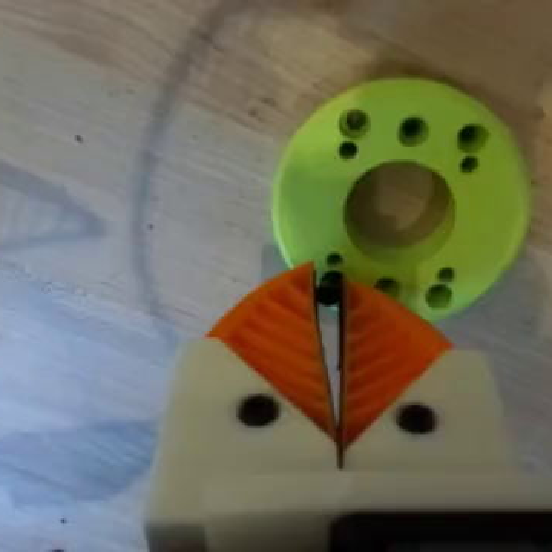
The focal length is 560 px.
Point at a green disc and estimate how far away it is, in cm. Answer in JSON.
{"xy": [402, 124], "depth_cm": 18.6}
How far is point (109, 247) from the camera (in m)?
0.22
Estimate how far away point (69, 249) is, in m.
0.23
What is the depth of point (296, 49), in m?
0.19
